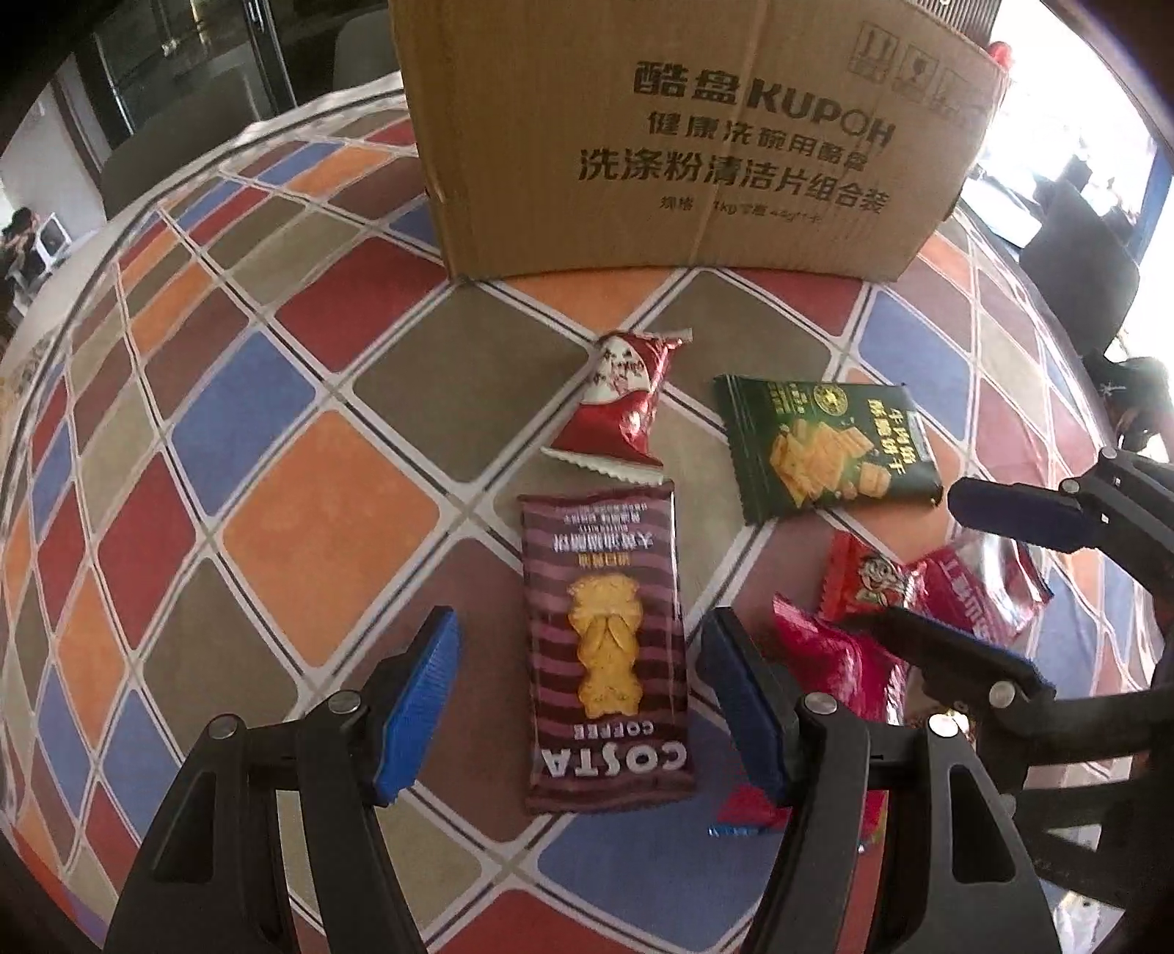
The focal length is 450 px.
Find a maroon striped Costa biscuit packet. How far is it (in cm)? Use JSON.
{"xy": [609, 684], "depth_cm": 10.8}
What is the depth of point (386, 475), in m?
0.14
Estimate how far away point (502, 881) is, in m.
0.09
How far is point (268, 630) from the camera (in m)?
0.12
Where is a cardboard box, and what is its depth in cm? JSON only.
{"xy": [593, 133], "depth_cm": 10.7}
